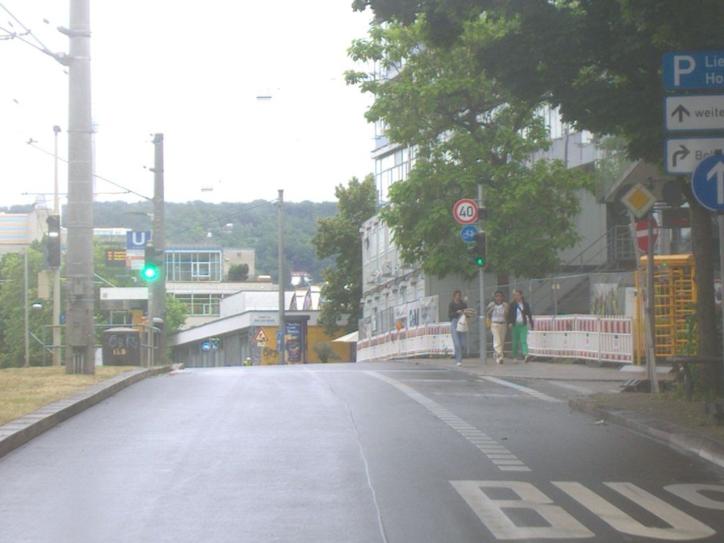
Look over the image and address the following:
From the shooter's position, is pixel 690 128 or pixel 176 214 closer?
pixel 690 128

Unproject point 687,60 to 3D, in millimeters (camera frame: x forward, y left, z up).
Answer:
(27117, -3836, 2481)

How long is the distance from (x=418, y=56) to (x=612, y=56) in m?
39.7

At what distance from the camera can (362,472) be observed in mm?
16938

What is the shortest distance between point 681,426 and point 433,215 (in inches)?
1835

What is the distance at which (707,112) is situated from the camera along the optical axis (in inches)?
1064

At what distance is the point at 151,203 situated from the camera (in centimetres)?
6514

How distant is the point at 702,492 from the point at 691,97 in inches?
465

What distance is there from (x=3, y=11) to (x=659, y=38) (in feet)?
43.2

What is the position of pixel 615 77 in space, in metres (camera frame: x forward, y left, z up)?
(29.21, -3.22, 2.45)

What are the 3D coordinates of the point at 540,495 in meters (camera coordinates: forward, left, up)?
(15.45, -1.20, -1.51)

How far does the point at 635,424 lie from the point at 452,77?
1751 inches

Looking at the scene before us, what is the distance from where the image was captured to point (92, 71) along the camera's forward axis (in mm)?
37659

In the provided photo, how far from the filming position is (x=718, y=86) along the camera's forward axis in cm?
3072

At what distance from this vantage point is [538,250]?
222 feet

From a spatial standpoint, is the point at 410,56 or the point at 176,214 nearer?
the point at 176,214

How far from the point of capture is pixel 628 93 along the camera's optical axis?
2926cm

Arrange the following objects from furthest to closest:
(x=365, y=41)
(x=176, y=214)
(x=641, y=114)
(x=365, y=41)
(x=176, y=214)
(x=641, y=114)

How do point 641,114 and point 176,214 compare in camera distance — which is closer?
point 641,114

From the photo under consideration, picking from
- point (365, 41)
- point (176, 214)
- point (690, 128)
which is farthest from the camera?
point (365, 41)

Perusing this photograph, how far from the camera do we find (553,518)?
1392 centimetres

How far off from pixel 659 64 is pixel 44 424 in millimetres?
13743

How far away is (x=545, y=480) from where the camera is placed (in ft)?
54.4
